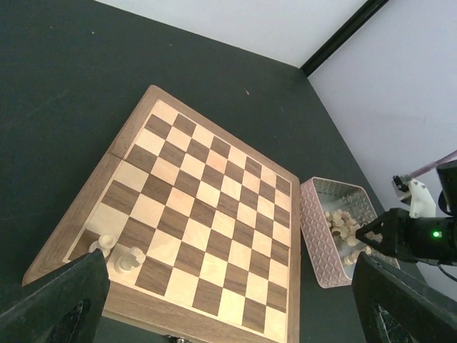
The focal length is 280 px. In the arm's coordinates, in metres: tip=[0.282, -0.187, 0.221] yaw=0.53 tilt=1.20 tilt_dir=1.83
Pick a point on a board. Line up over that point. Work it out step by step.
Board: at (181, 192)
Spot straight below the gripper: (91, 341)
Error right in the image ≈ 0.049 m
Error up in the image ≈ 0.153 m
Image right, in the arm's axes = (cos(yaw), sin(yaw)) = (cos(0.53), sin(0.53)) = (0.863, 0.506)
Image up, in the arm's axes = (-sin(yaw), cos(yaw)) = (-0.506, 0.863)
Move = error right * image right + error up * image up = 0.049 * (0.863, 0.506) + 0.153 * (-0.506, 0.863) = (-0.035, 0.157) m
New position = tip + move = (0.282, -0.187) + (-0.035, 0.157) = (0.247, -0.030) m
Length of the move = sqrt((-0.035)^2 + 0.157^2) = 0.161 m
Lined up to begin with (within 0.02 m)? 0.161 >= 0.02, so no
